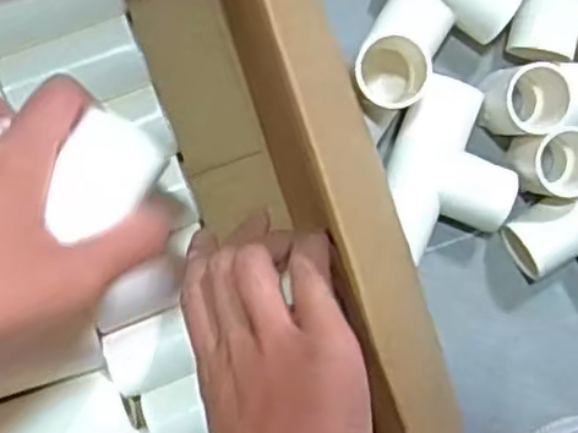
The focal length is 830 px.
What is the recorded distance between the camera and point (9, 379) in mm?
420

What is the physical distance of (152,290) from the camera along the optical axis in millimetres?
424

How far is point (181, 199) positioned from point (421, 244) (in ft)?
0.434

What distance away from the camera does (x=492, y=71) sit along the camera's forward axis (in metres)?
0.467

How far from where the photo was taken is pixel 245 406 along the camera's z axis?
31.0cm

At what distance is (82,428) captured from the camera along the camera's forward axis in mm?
426

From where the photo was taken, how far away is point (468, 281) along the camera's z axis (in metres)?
0.480

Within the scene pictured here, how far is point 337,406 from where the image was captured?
0.295 metres

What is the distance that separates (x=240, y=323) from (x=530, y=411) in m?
0.242

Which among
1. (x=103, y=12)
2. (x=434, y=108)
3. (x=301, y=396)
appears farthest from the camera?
(x=434, y=108)

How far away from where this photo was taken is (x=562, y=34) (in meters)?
0.447

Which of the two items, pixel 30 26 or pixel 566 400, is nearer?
pixel 30 26

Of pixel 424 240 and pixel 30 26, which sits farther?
pixel 424 240

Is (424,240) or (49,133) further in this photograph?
(424,240)

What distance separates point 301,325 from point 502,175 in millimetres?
181

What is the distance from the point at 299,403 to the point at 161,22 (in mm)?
232

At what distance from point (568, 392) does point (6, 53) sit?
1.202 feet

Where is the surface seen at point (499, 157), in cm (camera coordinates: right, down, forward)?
(12.0, -3.4, 46.8)

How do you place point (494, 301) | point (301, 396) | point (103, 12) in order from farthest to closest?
point (494, 301), point (103, 12), point (301, 396)

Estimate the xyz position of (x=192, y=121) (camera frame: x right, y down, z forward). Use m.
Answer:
(-0.052, -0.051, 0.447)

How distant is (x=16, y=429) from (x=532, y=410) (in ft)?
0.957

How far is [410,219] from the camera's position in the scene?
44.6 centimetres

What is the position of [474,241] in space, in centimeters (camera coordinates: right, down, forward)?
(10.7, 1.5, 47.4)
